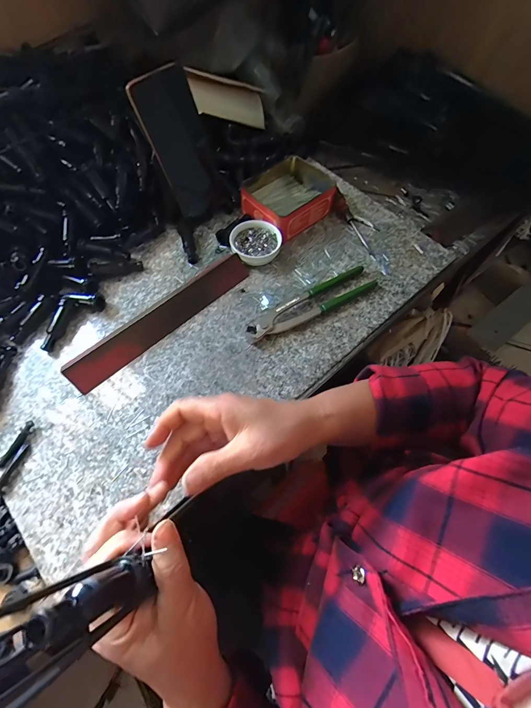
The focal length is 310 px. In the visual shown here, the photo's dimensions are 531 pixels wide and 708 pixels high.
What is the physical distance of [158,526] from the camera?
7.84 inches

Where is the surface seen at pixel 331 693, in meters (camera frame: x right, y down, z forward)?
(0.042, 0.215, 0.198)

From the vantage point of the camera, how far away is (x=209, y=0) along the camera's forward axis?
0.487 metres

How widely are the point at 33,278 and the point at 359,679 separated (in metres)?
0.508

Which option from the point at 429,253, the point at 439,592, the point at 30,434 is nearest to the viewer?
the point at 439,592

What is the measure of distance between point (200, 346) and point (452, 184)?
57.8 centimetres

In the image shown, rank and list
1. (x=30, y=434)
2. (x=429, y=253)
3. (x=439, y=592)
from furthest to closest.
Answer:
(x=429, y=253) → (x=30, y=434) → (x=439, y=592)

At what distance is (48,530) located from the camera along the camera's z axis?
30.0cm

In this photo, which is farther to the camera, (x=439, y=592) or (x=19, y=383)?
(x=19, y=383)

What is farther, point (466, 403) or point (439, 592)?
point (466, 403)

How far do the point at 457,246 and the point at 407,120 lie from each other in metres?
0.291

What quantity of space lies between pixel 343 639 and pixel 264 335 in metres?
0.295

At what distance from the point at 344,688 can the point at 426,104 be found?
800 millimetres

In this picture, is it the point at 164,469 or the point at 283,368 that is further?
the point at 283,368

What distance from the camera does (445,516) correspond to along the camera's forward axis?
0.709 ft

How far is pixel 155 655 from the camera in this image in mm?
189

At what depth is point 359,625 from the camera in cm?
21.5

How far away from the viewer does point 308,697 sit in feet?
0.669

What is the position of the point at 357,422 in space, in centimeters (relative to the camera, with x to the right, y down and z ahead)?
(8.1, 6.0, 27.5)

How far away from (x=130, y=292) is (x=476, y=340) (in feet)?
4.149

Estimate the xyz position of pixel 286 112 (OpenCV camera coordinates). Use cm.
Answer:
(4.3, -50.5, 65.2)

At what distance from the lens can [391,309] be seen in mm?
431

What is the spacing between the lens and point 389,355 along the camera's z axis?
94.1 centimetres
